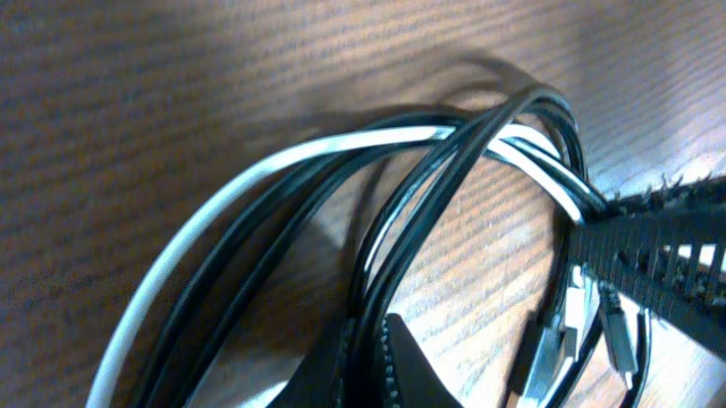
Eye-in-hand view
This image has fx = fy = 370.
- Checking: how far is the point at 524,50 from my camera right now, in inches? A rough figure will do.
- Approx. 5 in
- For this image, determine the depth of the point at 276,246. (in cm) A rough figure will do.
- Approx. 8 cm
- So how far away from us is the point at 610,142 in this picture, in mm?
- Approx. 148 mm
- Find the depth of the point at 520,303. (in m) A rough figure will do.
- Approx. 0.13 m
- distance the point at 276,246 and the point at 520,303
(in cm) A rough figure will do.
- Approx. 9 cm
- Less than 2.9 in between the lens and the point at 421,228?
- No
